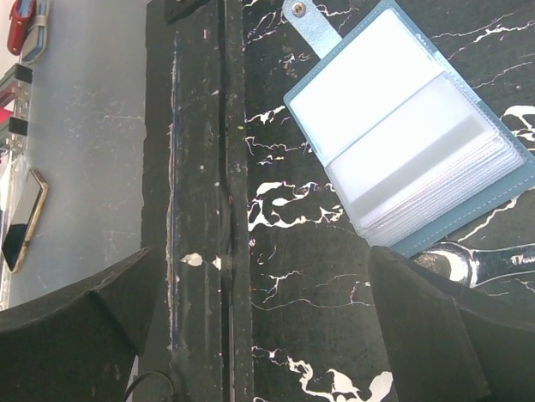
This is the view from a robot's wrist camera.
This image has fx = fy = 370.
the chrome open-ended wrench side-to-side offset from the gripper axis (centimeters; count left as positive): -12.1
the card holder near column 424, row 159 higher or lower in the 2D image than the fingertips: higher
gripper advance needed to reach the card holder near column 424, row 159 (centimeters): 7.6
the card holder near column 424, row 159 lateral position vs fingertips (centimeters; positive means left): -9.3
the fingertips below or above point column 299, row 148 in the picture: below
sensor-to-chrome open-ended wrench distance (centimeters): 20.8
